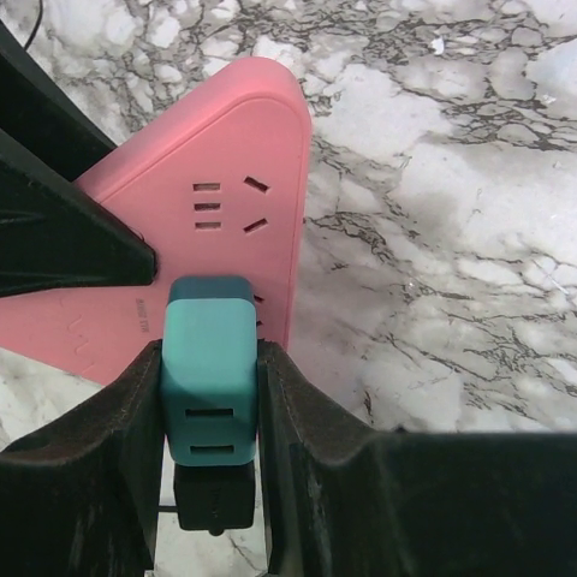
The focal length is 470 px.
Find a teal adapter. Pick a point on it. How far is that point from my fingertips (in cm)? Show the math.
Where the fingertips would meet: at (220, 353), depth ≈ 14.9 cm
Teal adapter: at (209, 329), depth ≈ 12.9 cm
Forward = object depth - fingertip depth = 12.9 - 14.9 = -2.0 cm
Right of the fingertips ≈ -0.2 cm
Down from the fingertips ≈ -0.9 cm
Distance = √(forward² + right² + down²) = √((-2.0)² + (-0.2)² + (-0.9)²) = 2.2 cm
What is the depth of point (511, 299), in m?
0.188
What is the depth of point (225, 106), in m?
0.118
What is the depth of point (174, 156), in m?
0.125
